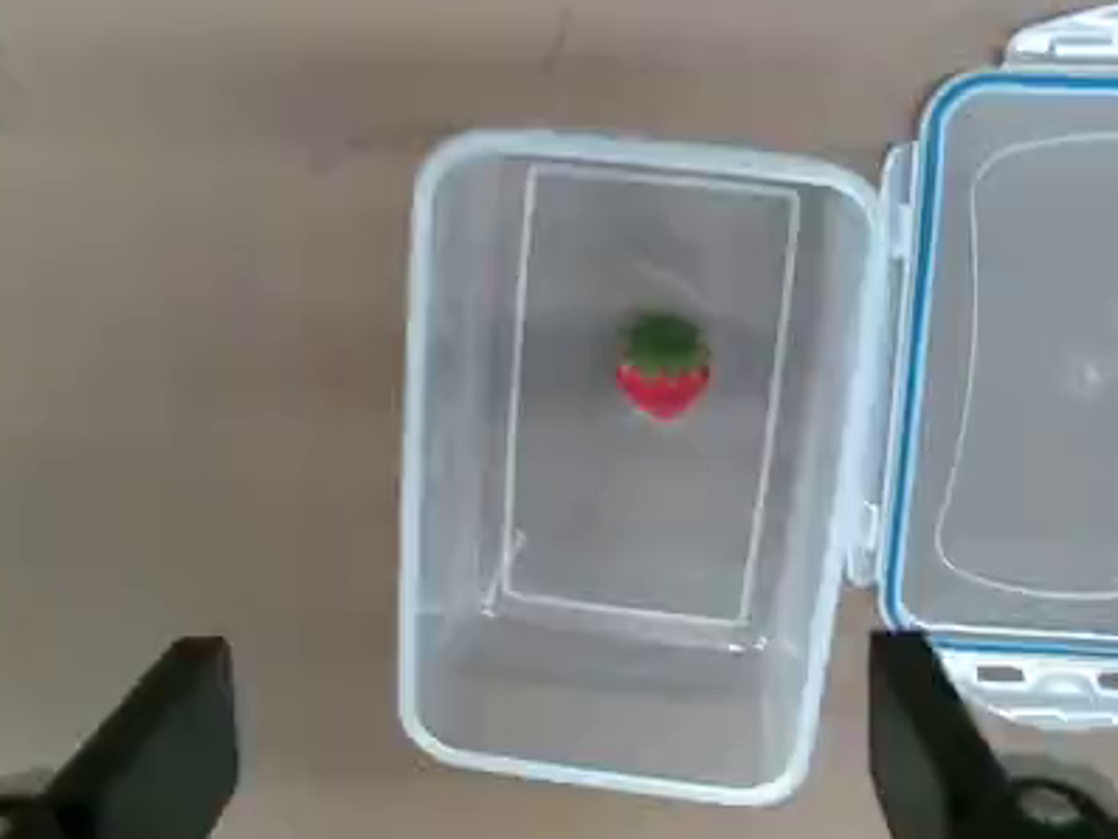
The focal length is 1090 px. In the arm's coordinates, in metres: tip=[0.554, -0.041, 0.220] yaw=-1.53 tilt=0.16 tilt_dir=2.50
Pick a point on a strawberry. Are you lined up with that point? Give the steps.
Strawberry: at (663, 373)
Spot straight below the gripper: (661, 269)
Gap right in the picture ≈ 0.002 m
Gap up in the picture ≈ -0.029 m
Picture right, in the arm's axes = (cos(yaw), sin(yaw)) = (cos(-1.53), sin(-1.53)) = (0.041, -0.999)
Picture up, in the arm's axes = (-sin(yaw), cos(yaw)) = (0.999, 0.041)
Move = gap right * picture right + gap up * picture up = 0.002 * (0.041, -0.999) + (-0.029) * (0.999, 0.041) = (-0.029, -0.003) m
Goal = tip + move = (0.554, -0.041) + (-0.029, -0.003) = (0.525, -0.044) m
Distance to move = sqrt((-0.029)^2 + (-0.003)^2) = 0.029 m
Lined up (within 0.02 m)? 0.029 >= 0.02, so no
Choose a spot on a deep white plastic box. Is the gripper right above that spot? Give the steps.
Deep white plastic box: at (1057, 387)
Spot straight below the gripper: (661, 269)
Gap right in the picture ≈ 0.131 m
Gap up in the picture ≈ -0.037 m
Picture right, in the arm's axes = (cos(yaw), sin(yaw)) = (cos(-1.53), sin(-1.53)) = (0.041, -0.999)
Picture up, in the arm's axes = (-sin(yaw), cos(yaw)) = (0.999, 0.041)
Move = gap right * picture right + gap up * picture up = 0.131 * (0.041, -0.999) + (-0.037) * (0.999, 0.041) = (-0.032, -0.132) m
Goal = tip + move = (0.554, -0.041) + (-0.032, -0.132) = (0.522, -0.173) m
Distance to move = sqrt((-0.032)^2 + (-0.132)^2) = 0.136 m
Lined up (within 0.02 m)? 0.136 >= 0.02, so no
